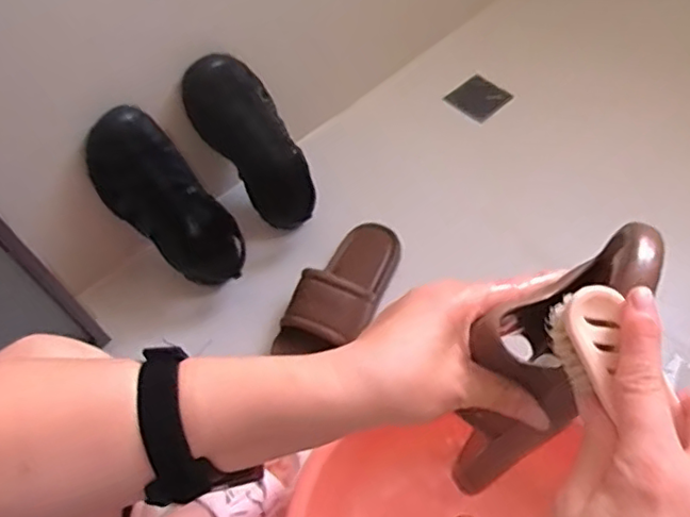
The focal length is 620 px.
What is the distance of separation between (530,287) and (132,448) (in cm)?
23.9

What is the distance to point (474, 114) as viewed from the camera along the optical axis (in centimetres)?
118.3

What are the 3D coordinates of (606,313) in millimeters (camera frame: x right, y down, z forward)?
(124, 26, 295)

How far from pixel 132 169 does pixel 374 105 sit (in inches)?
20.15

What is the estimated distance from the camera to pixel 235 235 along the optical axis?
3.066ft

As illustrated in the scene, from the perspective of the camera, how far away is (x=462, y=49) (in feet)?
4.019

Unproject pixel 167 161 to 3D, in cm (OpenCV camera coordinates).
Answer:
(-24.9, -13.7, 86.8)

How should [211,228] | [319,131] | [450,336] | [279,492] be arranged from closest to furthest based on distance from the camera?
1. [450,336]
2. [279,492]
3. [211,228]
4. [319,131]

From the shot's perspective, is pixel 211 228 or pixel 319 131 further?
pixel 319 131

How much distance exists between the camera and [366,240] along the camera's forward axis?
968 mm

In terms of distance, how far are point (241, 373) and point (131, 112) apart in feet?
2.023

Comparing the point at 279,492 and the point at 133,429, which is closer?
the point at 133,429

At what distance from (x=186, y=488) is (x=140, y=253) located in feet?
2.460

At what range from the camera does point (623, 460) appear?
25.1 centimetres

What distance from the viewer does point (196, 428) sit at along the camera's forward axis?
1.021 ft

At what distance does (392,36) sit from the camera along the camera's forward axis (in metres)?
1.743

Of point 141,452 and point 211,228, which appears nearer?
point 141,452

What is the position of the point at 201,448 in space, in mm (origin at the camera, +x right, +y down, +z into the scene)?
(-72, 96, 317)

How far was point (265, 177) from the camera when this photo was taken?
3.026 ft

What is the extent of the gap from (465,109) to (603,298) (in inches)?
37.45

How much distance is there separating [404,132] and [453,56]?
20.2cm

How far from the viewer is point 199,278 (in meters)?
0.969

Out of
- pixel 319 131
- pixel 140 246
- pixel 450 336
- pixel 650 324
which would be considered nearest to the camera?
pixel 650 324
